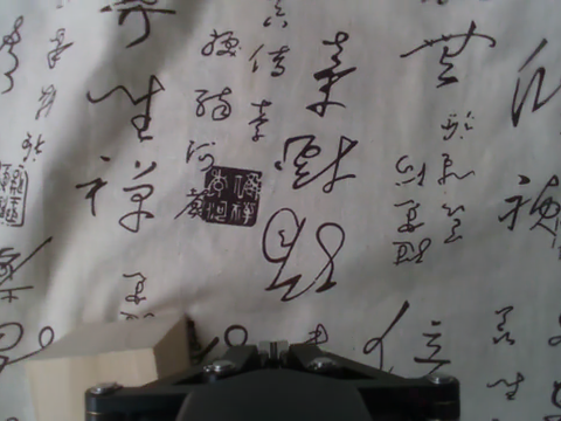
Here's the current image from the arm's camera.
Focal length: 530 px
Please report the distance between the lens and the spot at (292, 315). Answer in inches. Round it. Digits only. 11
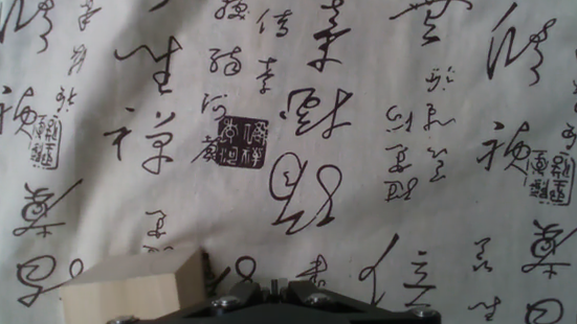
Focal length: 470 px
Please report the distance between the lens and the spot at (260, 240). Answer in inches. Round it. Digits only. 11
